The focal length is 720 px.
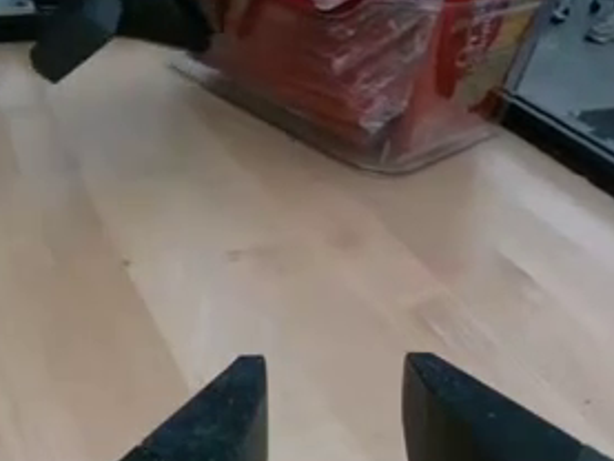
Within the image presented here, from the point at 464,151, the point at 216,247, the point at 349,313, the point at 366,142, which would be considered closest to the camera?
the point at 349,313

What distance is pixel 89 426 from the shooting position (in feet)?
0.81

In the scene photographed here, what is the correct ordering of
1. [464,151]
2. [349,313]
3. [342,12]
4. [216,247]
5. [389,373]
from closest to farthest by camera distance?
[389,373] < [349,313] < [216,247] < [342,12] < [464,151]

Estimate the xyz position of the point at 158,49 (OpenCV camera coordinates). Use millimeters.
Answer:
(-117, -140, 562)

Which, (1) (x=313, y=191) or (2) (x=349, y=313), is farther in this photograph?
(1) (x=313, y=191)

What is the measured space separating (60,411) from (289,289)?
0.12 m

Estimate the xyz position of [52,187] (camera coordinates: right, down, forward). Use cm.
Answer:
(-13.6, -2.3, 37.5)

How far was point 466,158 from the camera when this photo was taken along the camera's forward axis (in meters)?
0.47

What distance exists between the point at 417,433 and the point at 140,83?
1.462ft

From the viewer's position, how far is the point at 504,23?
0.42 m

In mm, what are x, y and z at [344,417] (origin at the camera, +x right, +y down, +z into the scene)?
(14, 70, 269)

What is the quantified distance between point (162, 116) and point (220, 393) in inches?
15.53

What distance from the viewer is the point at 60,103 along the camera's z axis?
0.46 meters

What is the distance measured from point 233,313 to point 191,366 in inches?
1.45

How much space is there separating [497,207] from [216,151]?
0.548ft

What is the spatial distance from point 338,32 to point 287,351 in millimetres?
190

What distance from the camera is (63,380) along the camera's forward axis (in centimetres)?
26.3

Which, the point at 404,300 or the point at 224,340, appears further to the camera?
the point at 404,300

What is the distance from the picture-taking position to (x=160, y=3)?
17.09 inches

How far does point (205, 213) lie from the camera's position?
1.222 feet

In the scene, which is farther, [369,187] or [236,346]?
[369,187]

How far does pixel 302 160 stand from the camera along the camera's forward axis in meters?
0.44

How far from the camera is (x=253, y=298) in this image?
1.054ft
